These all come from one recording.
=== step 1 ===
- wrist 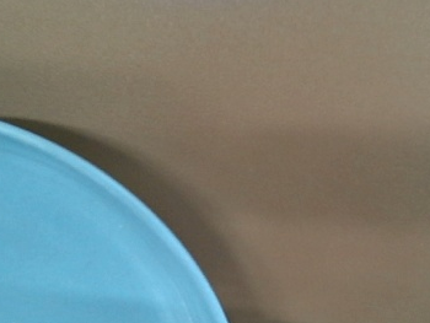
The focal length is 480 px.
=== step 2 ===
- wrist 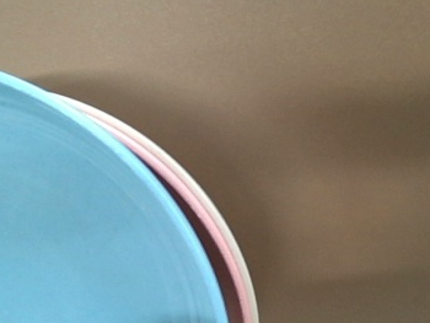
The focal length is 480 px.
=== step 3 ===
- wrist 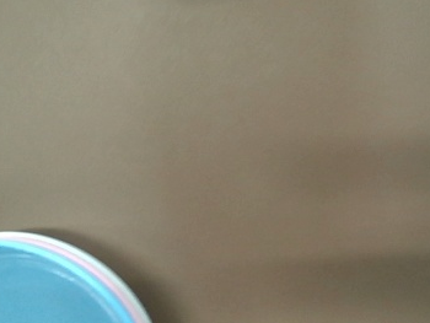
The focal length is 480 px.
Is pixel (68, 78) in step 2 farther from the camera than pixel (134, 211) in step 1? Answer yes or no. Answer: yes
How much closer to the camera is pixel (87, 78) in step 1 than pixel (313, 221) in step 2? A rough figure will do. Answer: 0.04 meters
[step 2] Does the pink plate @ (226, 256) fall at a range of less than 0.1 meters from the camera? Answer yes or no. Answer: no
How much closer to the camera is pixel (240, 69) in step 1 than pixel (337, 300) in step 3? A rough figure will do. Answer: 0.15 meters
